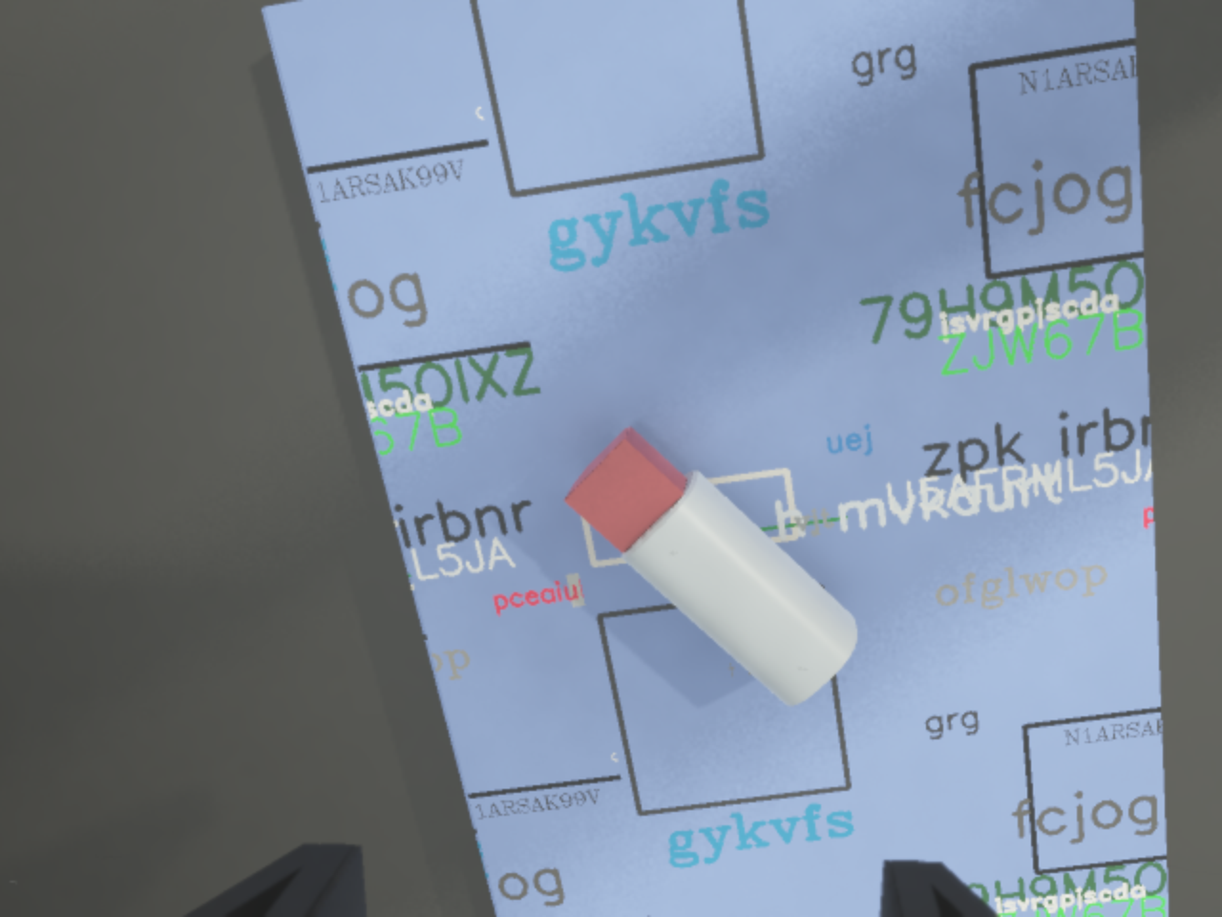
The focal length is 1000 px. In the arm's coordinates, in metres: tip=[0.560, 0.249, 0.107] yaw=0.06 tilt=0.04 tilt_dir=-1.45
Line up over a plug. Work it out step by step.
Plug: pixel (716, 568)
Going straight down, the gripper lands at: (688, 541)
Gap right in the image: about 0.005 m
Gap up in the image: about -0.005 m
Image right, in the arm's axes = (cos(yaw), sin(yaw)) = (cos(0.06), sin(0.06)) = (0.998, 0.060)
Image up, in the arm's axes = (-sin(yaw), cos(yaw)) = (-0.060, 0.998)
Move = gap right * image right + gap up * image up = 0.005 * (0.998, 0.060) + (-0.005) * (-0.060, 0.998) = (0.005, -0.005) m
Target = tip + move = (0.560, 0.249) + (0.005, -0.005) = (0.565, 0.244) m
Distance to move = sqrt(0.005^2 + (-0.005)^2) = 0.007 m
Lined up before moving (within 0.02 m)? 0.007 < 0.02, so yes
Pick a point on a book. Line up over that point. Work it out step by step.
Book: pixel (802, 352)
Going straight down, the gripper lands at: (688, 541)
Gap right in the image: about 0.018 m
Gap up in the image: about 0.029 m
Image right, in the arm's axes = (cos(yaw), sin(yaw)) = (cos(0.06), sin(0.06)) = (0.998, 0.060)
Image up, in the arm's axes = (-sin(yaw), cos(yaw)) = (-0.060, 0.998)
Move = gap right * image right + gap up * image up = 0.018 * (0.998, 0.060) + 0.029 * (-0.060, 0.998) = (0.016, 0.030) m
Target = tip + move = (0.560, 0.249) + (0.016, 0.030) = (0.576, 0.279) m
Distance to move = sqrt(0.016^2 + 0.030^2) = 0.034 m
Lined up before moving (within 0.02 m)? 0.034 >= 0.02, so no
